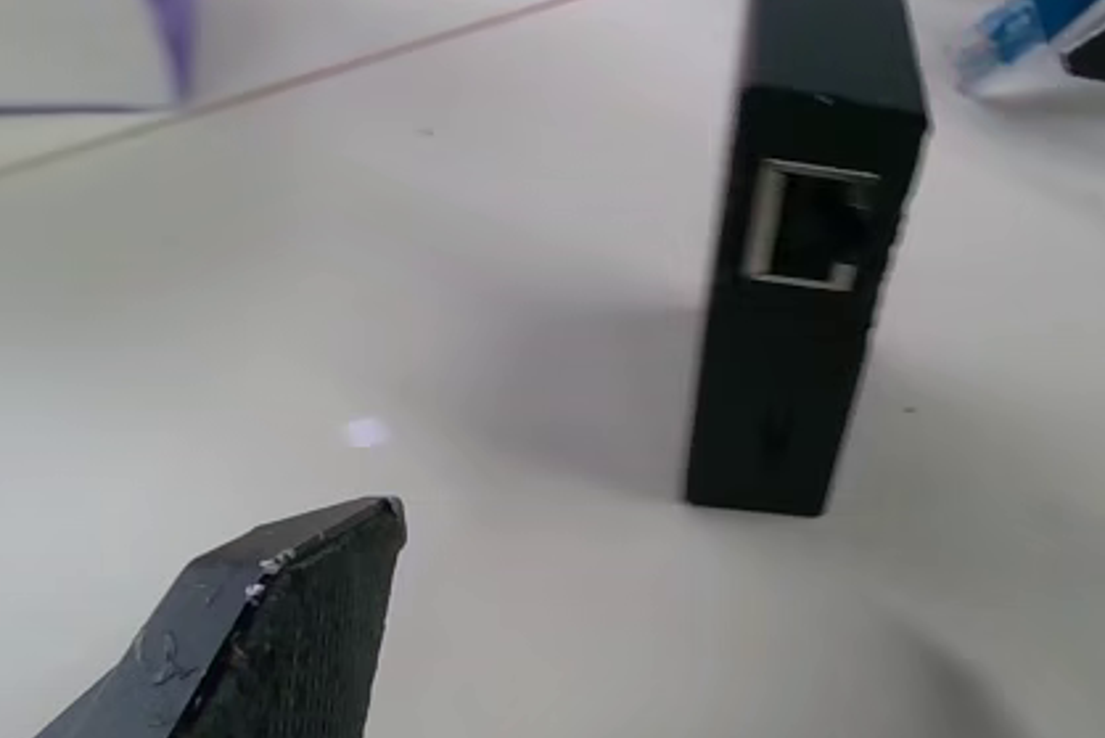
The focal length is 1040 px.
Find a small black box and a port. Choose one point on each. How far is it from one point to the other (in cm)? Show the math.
Small black box: pixel (834, 123), depth ≈ 10.7 cm
Port: pixel (810, 220), depth ≈ 11.5 cm
Difference across the image ≈ 0.9 cm
Depth difference = 11.5 - 10.7 = 0.8 cm
Distance = √(difference across the image² + depth difference²) = √(0.9² + 0.8²) = 1.2 cm
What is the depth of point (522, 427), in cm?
15.4
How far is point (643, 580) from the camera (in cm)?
13.8
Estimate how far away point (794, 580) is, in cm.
14.0
